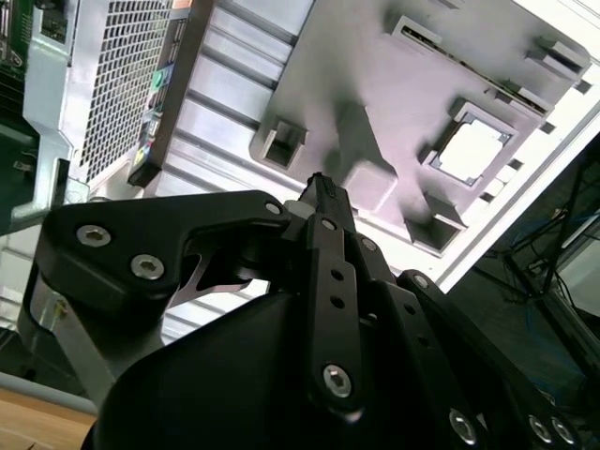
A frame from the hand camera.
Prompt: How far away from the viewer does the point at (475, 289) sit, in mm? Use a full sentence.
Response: The point at (475, 289) sits 1484 millimetres from the camera.

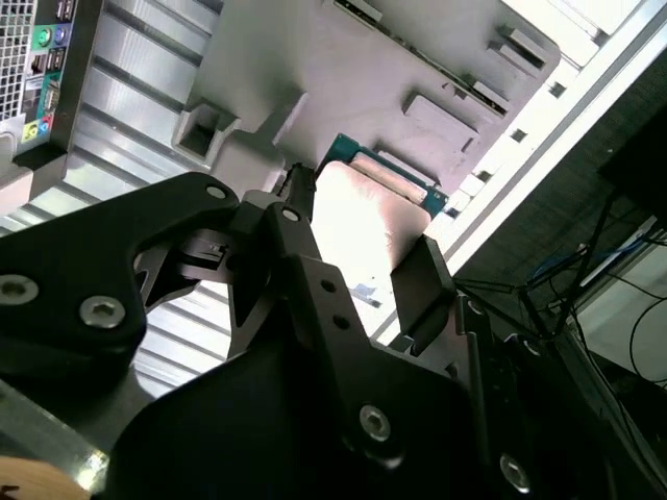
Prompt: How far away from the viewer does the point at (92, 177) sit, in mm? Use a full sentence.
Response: The point at (92, 177) sits 355 millimetres from the camera.

